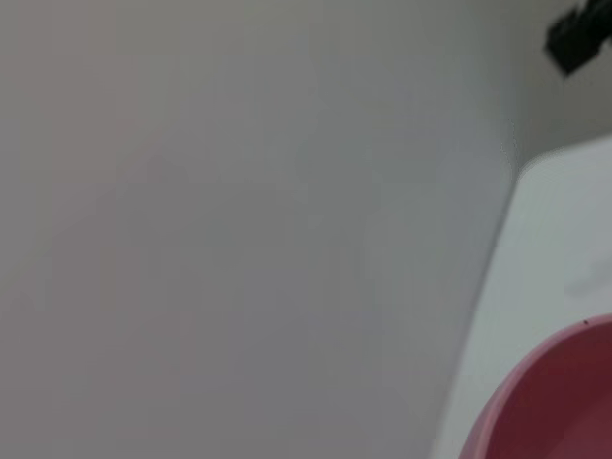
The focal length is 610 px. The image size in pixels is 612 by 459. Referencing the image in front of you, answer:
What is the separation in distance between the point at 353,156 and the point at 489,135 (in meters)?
0.23

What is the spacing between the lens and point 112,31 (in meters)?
0.35

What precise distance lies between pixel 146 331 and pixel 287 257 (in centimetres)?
12.0

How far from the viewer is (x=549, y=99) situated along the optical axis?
0.79 meters

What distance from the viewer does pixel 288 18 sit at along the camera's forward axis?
18.08 inches

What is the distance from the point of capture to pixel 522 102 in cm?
73.4

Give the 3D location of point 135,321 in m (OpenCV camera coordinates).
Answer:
(-0.096, 0.052, 0.345)

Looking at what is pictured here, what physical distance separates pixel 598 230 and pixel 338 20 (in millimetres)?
293

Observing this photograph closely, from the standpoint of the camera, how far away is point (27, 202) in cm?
31.5

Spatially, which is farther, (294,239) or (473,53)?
(473,53)

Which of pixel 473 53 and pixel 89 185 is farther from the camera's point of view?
pixel 473 53

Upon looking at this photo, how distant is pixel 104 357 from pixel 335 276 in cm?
19.0

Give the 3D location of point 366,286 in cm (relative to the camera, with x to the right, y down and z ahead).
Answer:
(4.8, 4.6, 48.5)

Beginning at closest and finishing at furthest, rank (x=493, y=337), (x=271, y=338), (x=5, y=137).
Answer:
(x=5, y=137) < (x=271, y=338) < (x=493, y=337)

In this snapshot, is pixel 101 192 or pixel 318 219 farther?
pixel 318 219

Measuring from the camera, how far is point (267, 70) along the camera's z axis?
440mm

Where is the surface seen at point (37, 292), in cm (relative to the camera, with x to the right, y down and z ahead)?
(-13.7, 3.2, 31.1)

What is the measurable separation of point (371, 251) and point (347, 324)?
0.07 metres

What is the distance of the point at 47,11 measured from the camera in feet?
1.08

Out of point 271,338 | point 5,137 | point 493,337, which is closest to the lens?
point 5,137

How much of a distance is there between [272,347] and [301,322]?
1.27 inches

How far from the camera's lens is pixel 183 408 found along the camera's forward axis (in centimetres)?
35.6

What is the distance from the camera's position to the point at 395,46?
561mm
